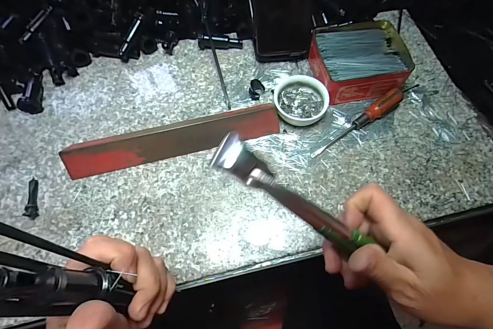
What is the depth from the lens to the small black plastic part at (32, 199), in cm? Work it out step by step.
Edge pixels: (37, 180), (30, 219)
Actual size across the view: about 4.5 cm
Size in pixels = sqrt((37 - 30)^2 + (219 - 180)^2) = 40 px
Focal length: about 270 px
Depth = focal length * actual size / size in pixels = 270 * 4.5 / 40 = 30.4 cm
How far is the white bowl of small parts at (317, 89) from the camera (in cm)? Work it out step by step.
Edge pixels: (273, 99), (329, 99)
Actual size across the view: about 7.7 cm
Size in pixels = 329 - 273 = 56 px
Depth = focal length * actual size / size in pixels = 270 * 7.7 / 56 = 37.1 cm
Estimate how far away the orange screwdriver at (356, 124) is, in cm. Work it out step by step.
Edge pixels: (311, 155), (403, 91)
Actual size across the view: about 15.0 cm
Size in pixels = sqrt((403 - 311)^2 + (155 - 91)^2) = 112 px
Depth = focal length * actual size / size in pixels = 270 * 15.0 / 112 = 36.2 cm
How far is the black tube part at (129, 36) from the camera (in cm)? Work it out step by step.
Edge pixels: (142, 13), (121, 59)
Actual size across the view: about 7.1 cm
Size in pixels = sqrt((142 - 121)^2 + (59 - 13)^2) = 51 px
Depth = focal length * actual size / size in pixels = 270 * 7.1 / 51 = 37.6 cm
